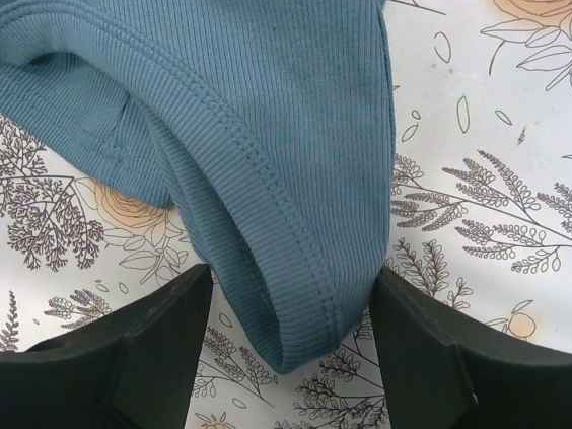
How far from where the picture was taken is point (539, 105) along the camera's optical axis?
0.447ft

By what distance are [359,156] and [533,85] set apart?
68mm

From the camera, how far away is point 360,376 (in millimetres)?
157

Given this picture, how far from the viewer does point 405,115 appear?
145mm

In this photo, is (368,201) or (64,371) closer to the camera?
(64,371)

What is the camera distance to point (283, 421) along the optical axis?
0.165 metres

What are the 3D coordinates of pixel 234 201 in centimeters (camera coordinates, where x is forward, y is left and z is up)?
(12.3, 1.6, 0.4)

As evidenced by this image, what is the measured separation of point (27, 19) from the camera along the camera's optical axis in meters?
0.138

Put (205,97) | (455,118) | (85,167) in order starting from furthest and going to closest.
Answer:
(85,167) → (455,118) → (205,97)

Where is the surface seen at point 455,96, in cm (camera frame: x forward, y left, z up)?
(14.1, -6.0, 4.2)

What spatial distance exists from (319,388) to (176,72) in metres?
0.129

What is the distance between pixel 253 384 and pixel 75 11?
0.151 meters

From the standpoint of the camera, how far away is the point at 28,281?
18.2 centimetres

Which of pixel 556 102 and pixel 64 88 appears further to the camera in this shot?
pixel 64 88

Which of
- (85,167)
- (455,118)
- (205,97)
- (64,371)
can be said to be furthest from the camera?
(85,167)

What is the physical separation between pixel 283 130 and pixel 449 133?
2.50 inches

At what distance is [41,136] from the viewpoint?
0.552ft

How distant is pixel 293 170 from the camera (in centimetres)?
12.1

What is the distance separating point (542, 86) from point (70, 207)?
19.1 cm

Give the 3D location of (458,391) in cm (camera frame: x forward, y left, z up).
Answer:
(6.7, -3.0, -3.1)

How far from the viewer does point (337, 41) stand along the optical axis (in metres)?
0.122
